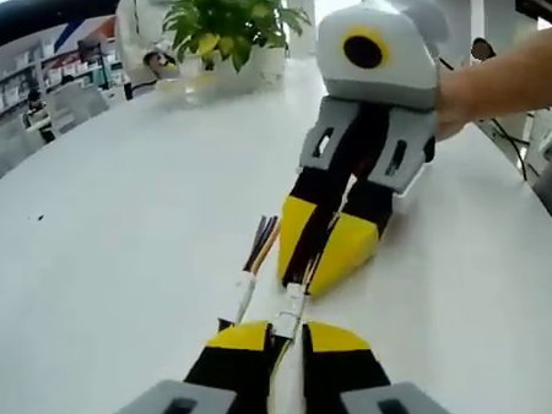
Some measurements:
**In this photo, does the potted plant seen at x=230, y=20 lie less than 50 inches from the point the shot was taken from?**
yes

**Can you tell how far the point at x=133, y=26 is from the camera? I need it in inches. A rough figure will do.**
Close to 37 inches.

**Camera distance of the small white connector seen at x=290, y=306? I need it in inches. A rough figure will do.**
Approximately 5 inches.

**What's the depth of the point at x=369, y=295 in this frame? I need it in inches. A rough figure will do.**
That's 5 inches.

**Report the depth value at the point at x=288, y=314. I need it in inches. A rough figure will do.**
About 5 inches.

